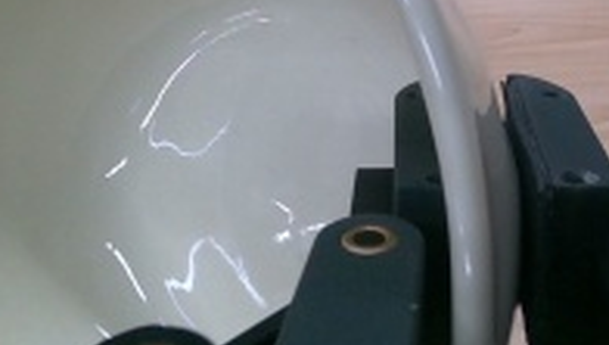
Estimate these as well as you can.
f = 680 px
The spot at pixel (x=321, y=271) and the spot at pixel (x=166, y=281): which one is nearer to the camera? spot at pixel (x=321, y=271)
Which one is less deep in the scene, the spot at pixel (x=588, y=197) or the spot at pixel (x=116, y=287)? spot at pixel (x=588, y=197)
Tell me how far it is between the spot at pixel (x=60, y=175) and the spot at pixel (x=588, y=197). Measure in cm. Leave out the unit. 15.6
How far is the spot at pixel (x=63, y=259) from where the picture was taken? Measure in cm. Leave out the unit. 19.8
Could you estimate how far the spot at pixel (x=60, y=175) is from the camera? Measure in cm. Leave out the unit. 19.5
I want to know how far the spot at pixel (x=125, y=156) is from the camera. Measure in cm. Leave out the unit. 19.1
